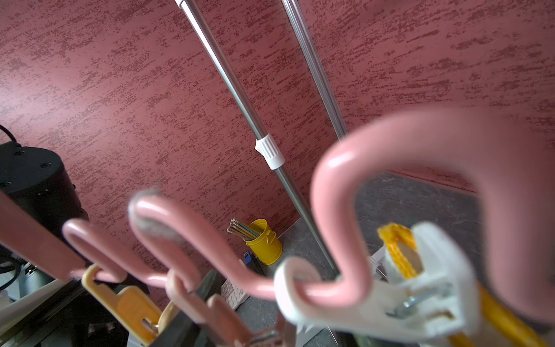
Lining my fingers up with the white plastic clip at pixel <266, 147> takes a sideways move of 14 millimeters to the left.
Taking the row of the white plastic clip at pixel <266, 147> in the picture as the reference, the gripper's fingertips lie below it.
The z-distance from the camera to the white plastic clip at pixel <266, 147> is 301 millimeters.
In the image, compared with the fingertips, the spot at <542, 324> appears lower.
